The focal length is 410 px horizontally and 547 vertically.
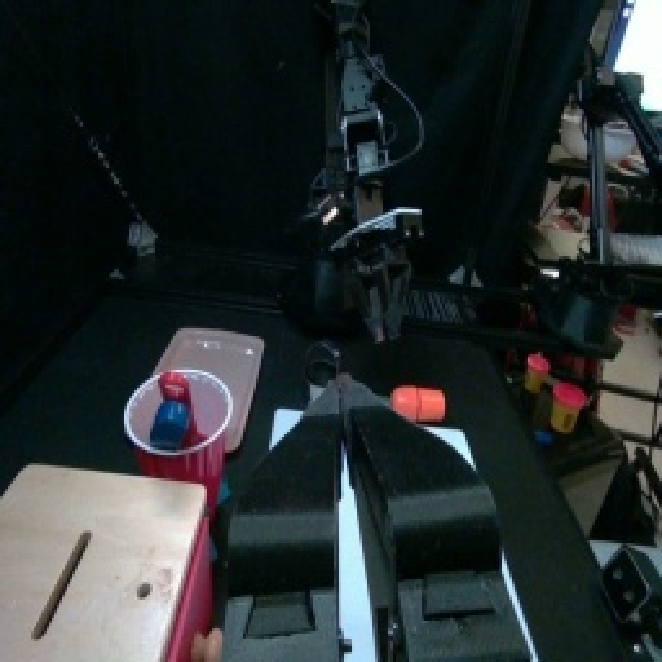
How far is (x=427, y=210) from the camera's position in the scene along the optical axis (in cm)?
94.7

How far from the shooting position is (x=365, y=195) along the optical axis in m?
0.552

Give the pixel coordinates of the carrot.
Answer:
(415, 402)

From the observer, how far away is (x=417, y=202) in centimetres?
93.9
